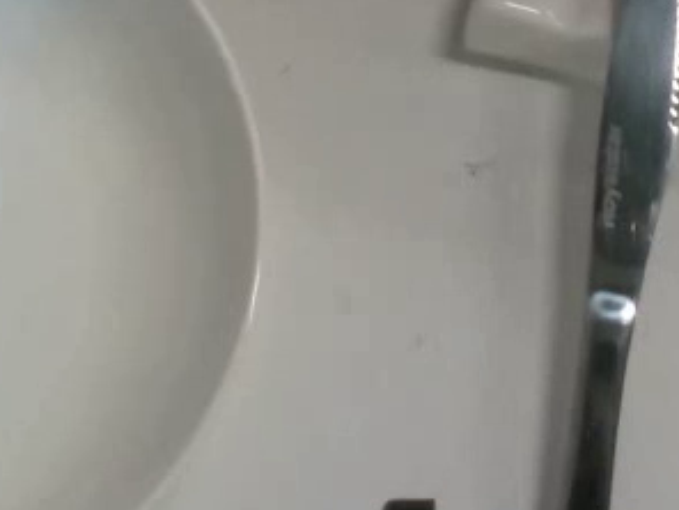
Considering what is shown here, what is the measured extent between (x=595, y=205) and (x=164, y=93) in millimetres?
99

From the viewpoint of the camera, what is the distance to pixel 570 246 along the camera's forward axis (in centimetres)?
32.0

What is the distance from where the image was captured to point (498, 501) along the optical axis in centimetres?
30.4

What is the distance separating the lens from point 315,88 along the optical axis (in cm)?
33.2

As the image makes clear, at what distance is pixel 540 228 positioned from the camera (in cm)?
32.1

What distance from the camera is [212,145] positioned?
0.31 m

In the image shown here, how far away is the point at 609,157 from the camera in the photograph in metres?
0.31

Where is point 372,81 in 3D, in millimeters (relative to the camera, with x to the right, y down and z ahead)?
(8, -41, 332)

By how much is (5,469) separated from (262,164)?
0.276 feet

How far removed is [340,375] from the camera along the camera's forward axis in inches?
12.32

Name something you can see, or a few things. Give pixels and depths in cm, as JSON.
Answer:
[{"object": "steel serrated table knife", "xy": [629, 203], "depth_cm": 30.4}]

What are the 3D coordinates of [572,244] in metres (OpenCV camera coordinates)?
(0.054, -0.003, 0.320)

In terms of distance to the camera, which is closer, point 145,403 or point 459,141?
point 145,403

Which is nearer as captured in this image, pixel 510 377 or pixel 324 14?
pixel 510 377

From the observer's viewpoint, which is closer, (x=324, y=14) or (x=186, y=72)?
(x=186, y=72)

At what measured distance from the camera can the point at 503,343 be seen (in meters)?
0.31

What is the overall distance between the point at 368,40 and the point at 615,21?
0.06 meters
